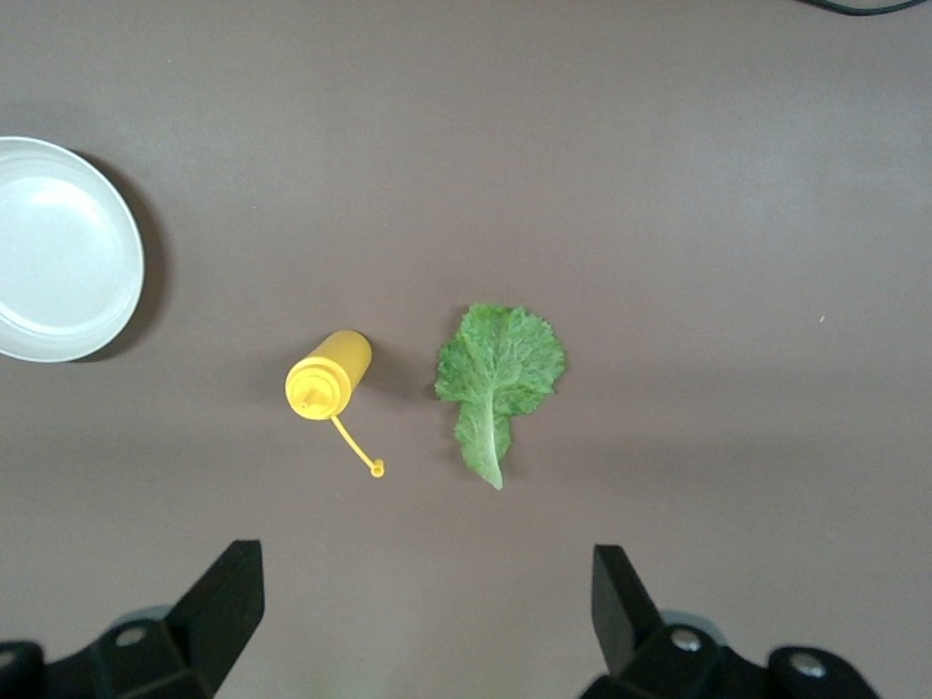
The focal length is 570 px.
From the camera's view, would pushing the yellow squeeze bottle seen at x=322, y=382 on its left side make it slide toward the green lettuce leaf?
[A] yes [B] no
[A]
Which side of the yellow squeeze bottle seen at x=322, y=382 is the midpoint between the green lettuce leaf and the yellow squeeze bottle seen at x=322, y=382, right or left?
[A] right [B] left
[A]
